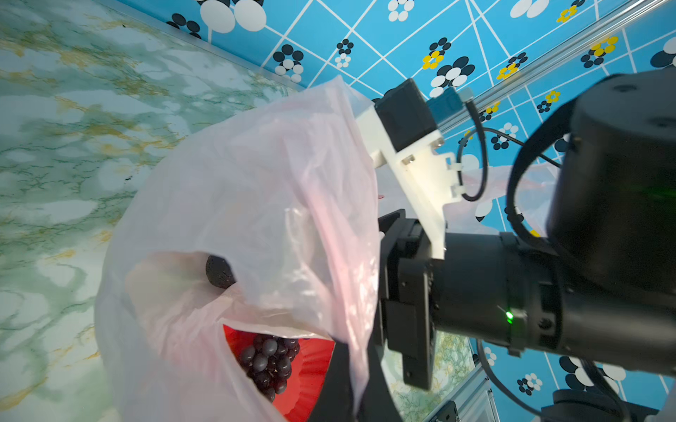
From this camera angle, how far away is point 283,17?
45.5cm

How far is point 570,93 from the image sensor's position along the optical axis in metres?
0.639

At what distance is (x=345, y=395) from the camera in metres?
0.064

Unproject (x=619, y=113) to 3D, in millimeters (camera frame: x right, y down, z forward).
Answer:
(88, -26, 77)

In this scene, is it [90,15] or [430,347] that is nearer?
[430,347]

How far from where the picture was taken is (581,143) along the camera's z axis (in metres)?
0.083

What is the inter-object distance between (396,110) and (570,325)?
12.2 cm

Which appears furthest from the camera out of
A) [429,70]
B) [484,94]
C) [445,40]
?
[484,94]

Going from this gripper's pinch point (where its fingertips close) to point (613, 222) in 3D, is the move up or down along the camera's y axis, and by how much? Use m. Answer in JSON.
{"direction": "up", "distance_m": 0.043}

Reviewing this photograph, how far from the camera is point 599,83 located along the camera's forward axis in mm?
91

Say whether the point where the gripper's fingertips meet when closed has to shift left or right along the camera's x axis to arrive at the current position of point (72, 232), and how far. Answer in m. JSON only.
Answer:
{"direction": "left", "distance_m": 0.303}

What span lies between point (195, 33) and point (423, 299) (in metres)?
0.579

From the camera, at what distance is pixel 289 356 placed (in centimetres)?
31.3

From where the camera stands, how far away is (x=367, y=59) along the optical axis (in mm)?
581

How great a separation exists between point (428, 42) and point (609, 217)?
0.612 meters

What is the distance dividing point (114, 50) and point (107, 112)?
96 mm

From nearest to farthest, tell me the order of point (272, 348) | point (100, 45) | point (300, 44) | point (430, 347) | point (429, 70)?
point (430, 347) → point (272, 348) → point (100, 45) → point (300, 44) → point (429, 70)

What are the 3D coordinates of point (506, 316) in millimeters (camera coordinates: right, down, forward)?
(77, 54, 115)

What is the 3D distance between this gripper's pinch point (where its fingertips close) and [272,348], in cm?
25.7

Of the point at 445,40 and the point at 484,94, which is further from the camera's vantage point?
the point at 484,94

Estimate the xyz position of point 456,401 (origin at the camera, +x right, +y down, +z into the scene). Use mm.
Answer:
(272, 484, 602)

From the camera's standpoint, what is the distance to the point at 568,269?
0.360 ft

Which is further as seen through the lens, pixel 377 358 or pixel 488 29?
pixel 488 29

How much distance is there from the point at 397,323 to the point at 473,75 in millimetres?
778

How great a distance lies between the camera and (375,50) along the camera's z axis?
561 mm

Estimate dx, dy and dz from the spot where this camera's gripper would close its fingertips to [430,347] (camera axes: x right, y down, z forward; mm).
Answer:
(40, 20, 23)

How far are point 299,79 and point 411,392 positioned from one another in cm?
73.1
